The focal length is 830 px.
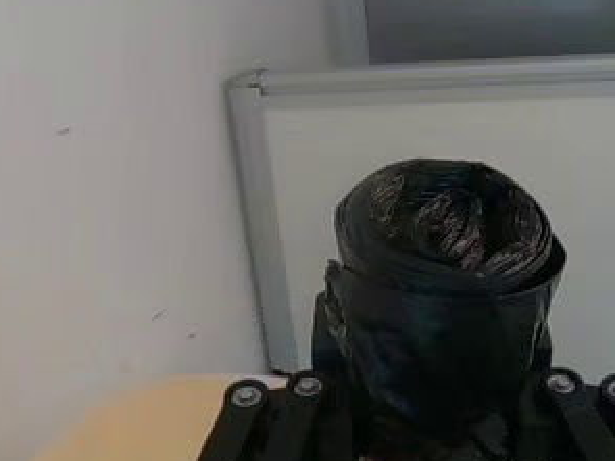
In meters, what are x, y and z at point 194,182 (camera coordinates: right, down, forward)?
(-0.093, -0.040, 0.719)

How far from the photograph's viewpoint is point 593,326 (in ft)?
2.333

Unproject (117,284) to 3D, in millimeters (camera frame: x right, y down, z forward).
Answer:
(-138, 40, 632)

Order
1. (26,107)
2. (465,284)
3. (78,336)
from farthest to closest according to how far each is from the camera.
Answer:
(78,336), (26,107), (465,284)

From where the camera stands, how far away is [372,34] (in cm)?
97.7

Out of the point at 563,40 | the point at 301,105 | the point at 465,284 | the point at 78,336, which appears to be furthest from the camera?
the point at 563,40

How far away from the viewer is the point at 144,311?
663 millimetres

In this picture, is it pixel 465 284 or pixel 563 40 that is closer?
pixel 465 284

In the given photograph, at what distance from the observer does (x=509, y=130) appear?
675 millimetres

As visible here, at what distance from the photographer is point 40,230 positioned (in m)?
0.558

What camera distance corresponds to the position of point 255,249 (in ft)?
2.629

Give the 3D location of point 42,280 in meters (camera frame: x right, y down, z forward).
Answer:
(-0.170, 0.033, 0.562)

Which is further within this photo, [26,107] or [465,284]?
[26,107]

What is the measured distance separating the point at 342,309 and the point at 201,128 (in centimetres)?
59.0

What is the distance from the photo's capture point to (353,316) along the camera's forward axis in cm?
15.0

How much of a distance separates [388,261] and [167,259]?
1.839ft

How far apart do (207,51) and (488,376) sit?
620mm

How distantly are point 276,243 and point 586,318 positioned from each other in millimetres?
296

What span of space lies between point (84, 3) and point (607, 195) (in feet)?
1.402

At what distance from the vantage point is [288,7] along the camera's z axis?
86.4 cm

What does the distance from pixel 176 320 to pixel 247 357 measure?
0.133 m

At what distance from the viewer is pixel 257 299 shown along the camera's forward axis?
2.701 ft

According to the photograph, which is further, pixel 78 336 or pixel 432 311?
pixel 78 336
